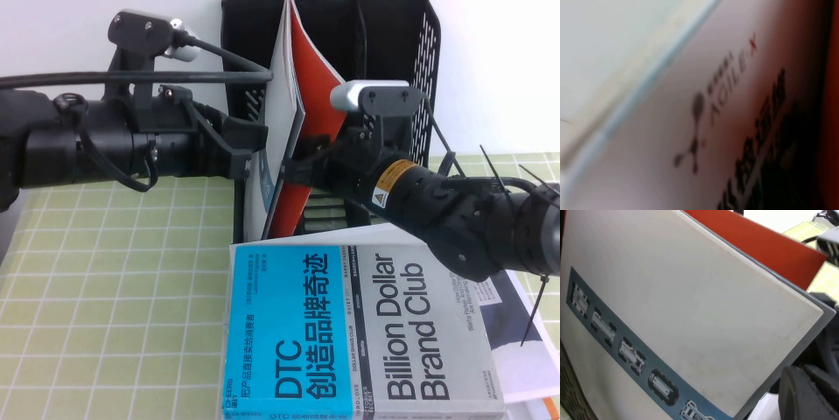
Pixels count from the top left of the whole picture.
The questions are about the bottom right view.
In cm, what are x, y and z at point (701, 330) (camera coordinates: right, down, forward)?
(0.1, 0.9, 17.8)

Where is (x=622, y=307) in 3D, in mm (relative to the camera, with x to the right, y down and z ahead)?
(-62, -8, 213)

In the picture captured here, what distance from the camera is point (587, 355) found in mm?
260

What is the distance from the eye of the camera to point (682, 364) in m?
0.20

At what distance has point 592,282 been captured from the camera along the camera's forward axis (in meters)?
0.22

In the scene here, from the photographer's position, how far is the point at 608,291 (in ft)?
0.71

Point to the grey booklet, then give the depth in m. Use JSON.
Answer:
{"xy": [690, 319], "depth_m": 0.180}

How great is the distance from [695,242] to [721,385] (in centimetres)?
9.6

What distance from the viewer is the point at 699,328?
17.9 centimetres

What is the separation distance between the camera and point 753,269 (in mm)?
148

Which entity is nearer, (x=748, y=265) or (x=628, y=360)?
(x=748, y=265)

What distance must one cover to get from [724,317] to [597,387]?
0.554 feet

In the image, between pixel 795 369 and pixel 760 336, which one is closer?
pixel 795 369

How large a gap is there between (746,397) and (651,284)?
101mm

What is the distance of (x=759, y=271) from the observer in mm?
147

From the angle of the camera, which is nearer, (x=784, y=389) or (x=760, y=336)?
(x=784, y=389)

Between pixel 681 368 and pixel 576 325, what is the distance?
12.3 cm
